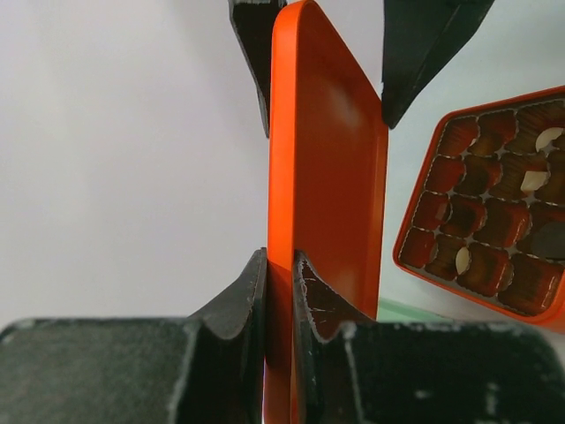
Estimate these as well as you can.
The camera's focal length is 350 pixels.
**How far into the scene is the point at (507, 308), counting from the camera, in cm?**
That's 25.8 centimetres.

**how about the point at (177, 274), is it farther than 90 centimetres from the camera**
No

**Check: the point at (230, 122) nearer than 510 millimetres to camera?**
No

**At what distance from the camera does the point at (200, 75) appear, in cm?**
That's 63.0 centimetres.

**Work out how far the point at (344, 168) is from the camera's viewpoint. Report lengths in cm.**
It's about 20.2 centimetres away.

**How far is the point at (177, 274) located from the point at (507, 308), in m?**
Somewhere around 0.600 metres.

